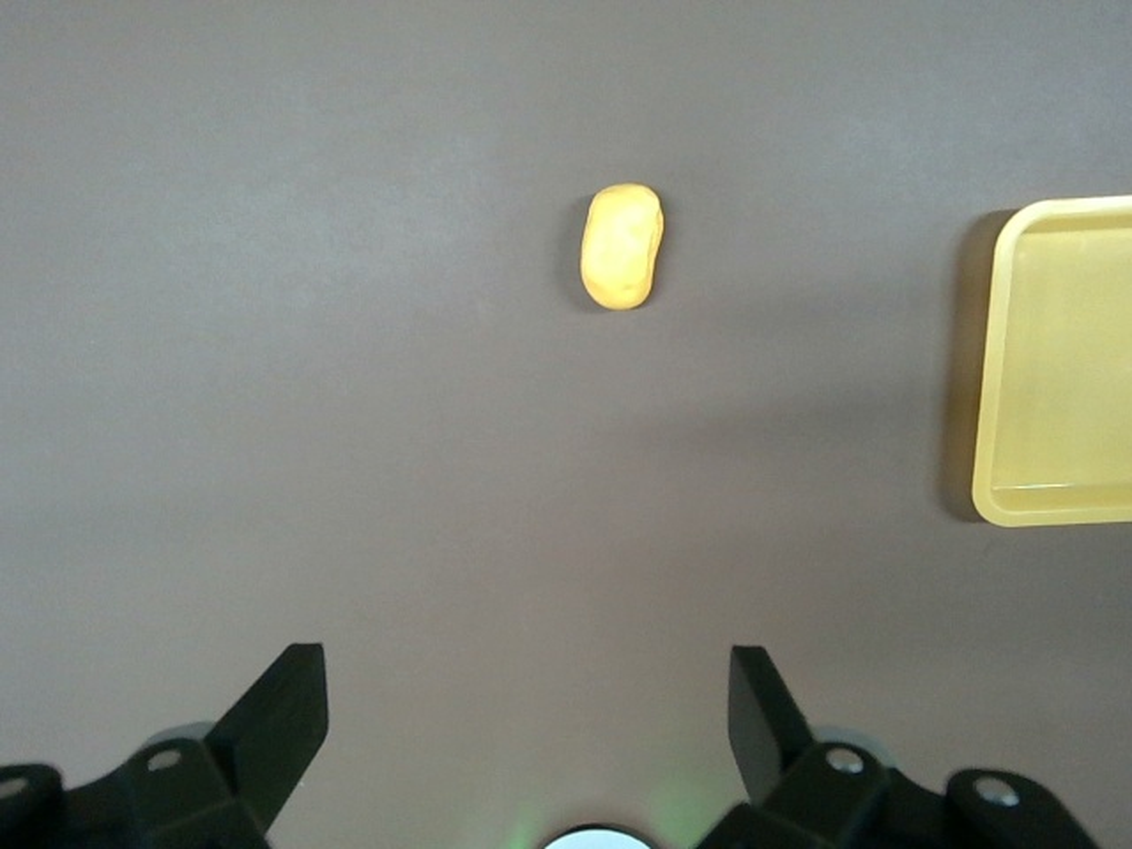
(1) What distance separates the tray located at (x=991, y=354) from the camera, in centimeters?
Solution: Somewhere near 53.8 cm.
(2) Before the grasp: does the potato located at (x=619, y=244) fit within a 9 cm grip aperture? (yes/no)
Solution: Yes.
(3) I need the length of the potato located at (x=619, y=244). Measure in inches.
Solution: Looks like 3.7 in.
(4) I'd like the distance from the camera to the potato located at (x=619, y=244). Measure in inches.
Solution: Estimated at 19.8 in.
